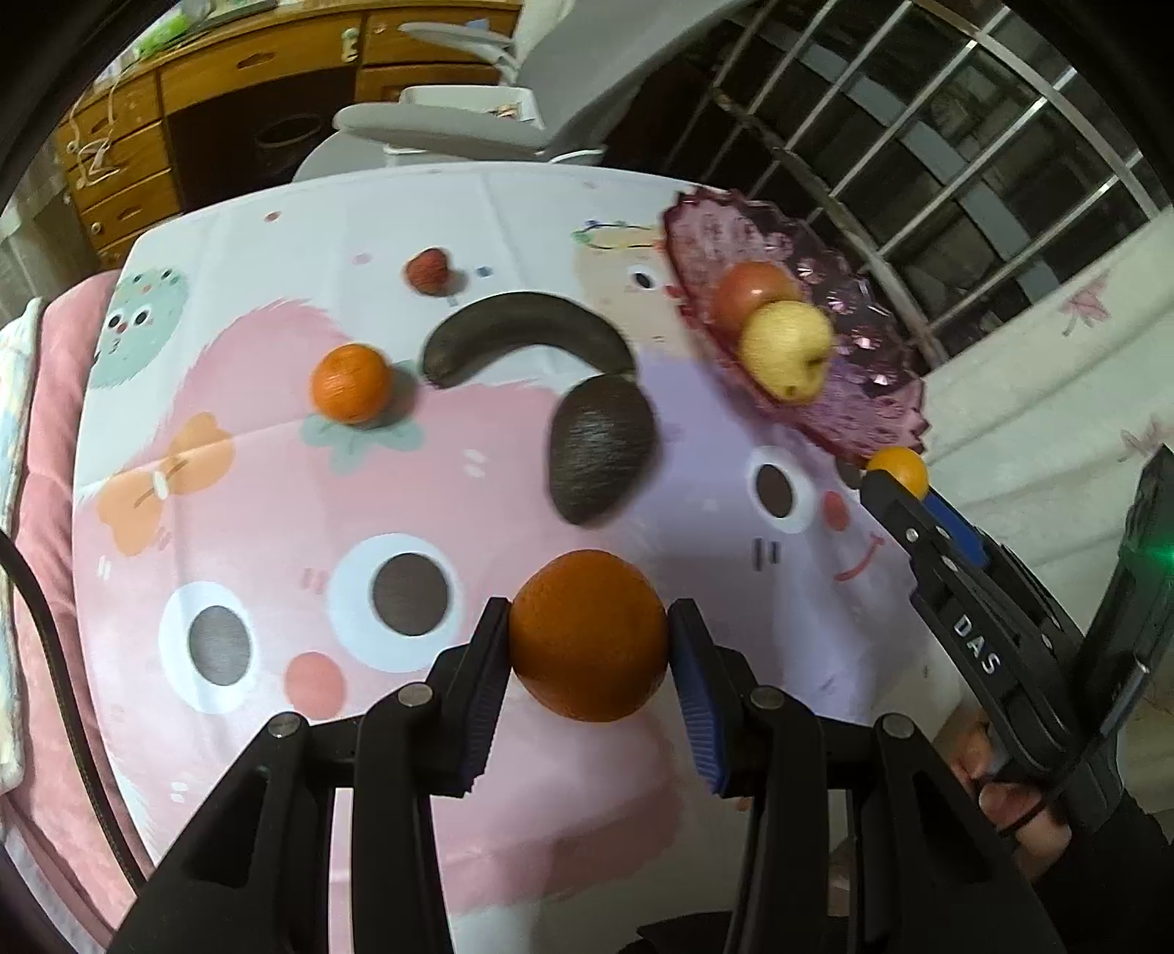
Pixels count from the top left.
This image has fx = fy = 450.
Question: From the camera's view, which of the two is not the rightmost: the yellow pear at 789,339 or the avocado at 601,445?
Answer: the avocado

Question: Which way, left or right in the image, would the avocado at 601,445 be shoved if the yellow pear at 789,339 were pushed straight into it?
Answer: left

